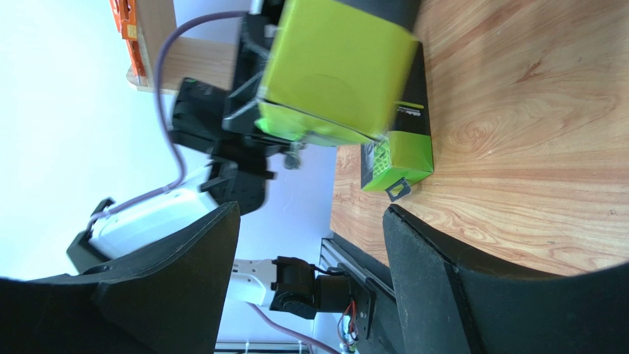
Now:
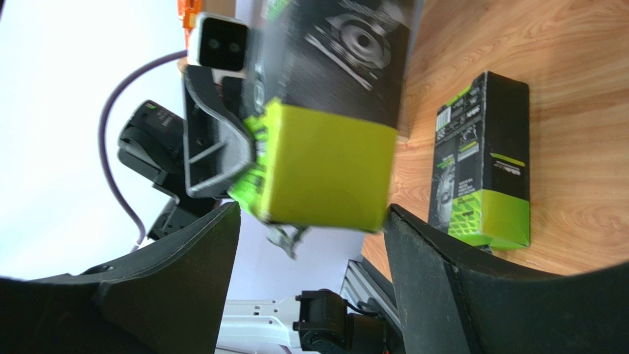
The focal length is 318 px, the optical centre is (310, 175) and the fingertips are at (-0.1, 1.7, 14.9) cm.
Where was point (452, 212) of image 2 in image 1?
[374, 158]
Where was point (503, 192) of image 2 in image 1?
[407, 131]
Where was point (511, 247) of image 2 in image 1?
[422, 176]
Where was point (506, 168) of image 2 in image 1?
[407, 112]
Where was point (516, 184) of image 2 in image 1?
[418, 123]
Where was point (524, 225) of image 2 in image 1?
[428, 156]
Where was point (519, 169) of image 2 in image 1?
[419, 111]
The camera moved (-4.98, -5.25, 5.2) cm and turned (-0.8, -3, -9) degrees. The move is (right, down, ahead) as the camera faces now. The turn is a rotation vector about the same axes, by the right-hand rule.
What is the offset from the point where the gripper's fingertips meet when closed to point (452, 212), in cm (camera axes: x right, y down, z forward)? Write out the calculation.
Same point in image 1: (374, 158)
Lens distortion: small
With the camera's turn undone = (374, 158) rotated by (0.8, 3, 9) degrees = (394, 165)
Shift in x = 394 - 452 = -58 px
Pixels from centre = 394 - 310 = 84 px
Depth = (focal length * move right - pixels from centre * move ahead) / shift = (318 * (-4.98) - 84 * 5.2) / (-58) = (-1583.64 - 436.8) / (-58) = -2020.44 / (-58) = 34.8 cm
Right of the camera = (x - centre x) * depth / focal length = (452 - 310) * 34.8 / 318 = 15.5 cm
Down from the camera = (y - centre y) * depth / focal length = (212 - 175) * 34.8 / 318 = 4.0 cm
Offset = (right, down, depth) - fingertips = (15.5, 4.0, 34.8) - (-0.1, 1.7, 14.9) = (15.6, 2.3, 19.9) cm
Would the fingertips close on that exact spot? no
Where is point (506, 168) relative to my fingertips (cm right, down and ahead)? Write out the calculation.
Same point in image 1: (407, 112)
Lens distortion: small
With the camera's turn undone = (407, 112) rotated by (0.8, 3, 9) degrees = (435, 124)
Shift in x = 435 - 506 = -71 px
Pixels from centre = 435 - 310 = 125 px
Depth = (focal length * move right - pixels from centre * move ahead) / shift = (318 * (-4.98) - 125 * 5.2) / (-71) = (-1583.64 - 650) / (-71) = -2233.64 / (-71) = 31.5 cm
Right of the camera = (x - centre x) * depth / focal length = (506 - 310) * 31.5 / 318 = 19.4 cm
Down from the camera = (y - centre y) * depth / focal length = (168 - 175) * 31.5 / 318 = -0.7 cm
Offset = (right, down, depth) - fingertips = (19.4, -0.7, 31.5) - (-0.1, 1.7, 14.9) = (19.5, -2.4, 16.6) cm
Would the fingertips close on that exact spot? no
